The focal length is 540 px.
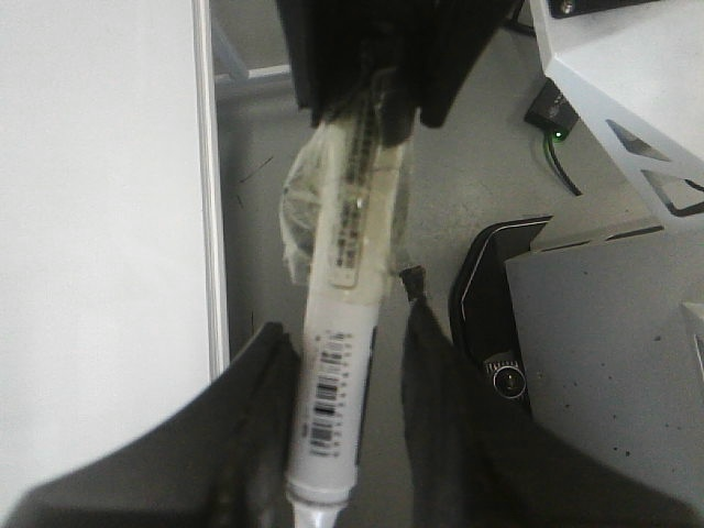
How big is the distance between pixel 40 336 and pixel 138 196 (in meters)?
0.114

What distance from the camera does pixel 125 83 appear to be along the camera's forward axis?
1.294 feet

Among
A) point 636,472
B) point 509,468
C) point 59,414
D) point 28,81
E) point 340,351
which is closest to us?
point 509,468

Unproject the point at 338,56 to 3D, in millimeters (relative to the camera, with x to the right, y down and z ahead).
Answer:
(-3, -35, 105)

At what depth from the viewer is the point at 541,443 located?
0.248 feet

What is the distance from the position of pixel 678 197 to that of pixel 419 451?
474mm

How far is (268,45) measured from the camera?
1189mm

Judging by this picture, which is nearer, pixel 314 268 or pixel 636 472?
pixel 314 268

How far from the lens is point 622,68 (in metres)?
0.381

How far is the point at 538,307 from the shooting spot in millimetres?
769

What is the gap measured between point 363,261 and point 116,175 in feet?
1.045

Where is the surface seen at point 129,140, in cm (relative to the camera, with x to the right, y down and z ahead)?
(-16.0, -7.1, 38.7)

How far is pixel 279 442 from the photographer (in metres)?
0.099

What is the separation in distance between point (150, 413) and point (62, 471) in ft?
0.201

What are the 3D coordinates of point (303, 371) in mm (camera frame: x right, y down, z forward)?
(-10, 26, 106)

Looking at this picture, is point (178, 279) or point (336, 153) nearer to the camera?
point (336, 153)

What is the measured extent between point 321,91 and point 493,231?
0.899 meters

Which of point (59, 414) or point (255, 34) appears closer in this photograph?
point (59, 414)

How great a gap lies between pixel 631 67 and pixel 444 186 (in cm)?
75.0

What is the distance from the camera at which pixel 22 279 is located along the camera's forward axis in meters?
0.314

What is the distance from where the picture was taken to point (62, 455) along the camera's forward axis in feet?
1.026

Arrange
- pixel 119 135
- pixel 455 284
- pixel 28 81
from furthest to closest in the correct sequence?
pixel 455 284 → pixel 119 135 → pixel 28 81

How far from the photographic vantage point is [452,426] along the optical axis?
85 millimetres
